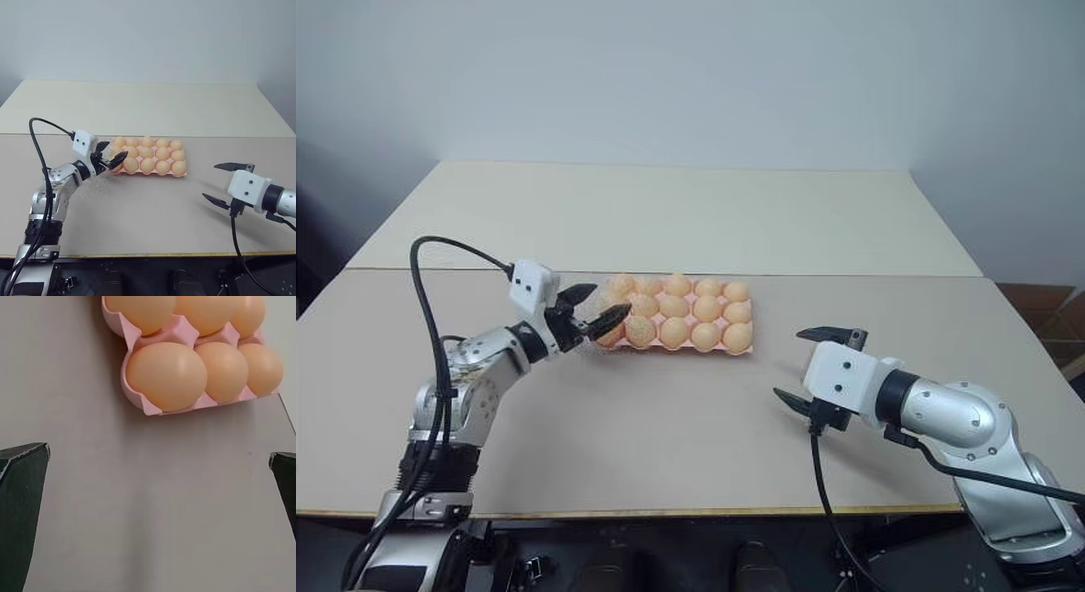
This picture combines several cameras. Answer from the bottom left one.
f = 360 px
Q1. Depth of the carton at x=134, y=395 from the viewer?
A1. around 7.7 inches

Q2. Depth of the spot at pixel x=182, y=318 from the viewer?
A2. around 8.7 inches

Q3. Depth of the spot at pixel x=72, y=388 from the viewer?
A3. around 8.0 inches

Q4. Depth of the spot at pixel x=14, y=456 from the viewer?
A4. around 3.1 inches

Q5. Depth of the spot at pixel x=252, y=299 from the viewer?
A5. around 10.0 inches

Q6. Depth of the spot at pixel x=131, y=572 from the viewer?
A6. around 7.2 inches

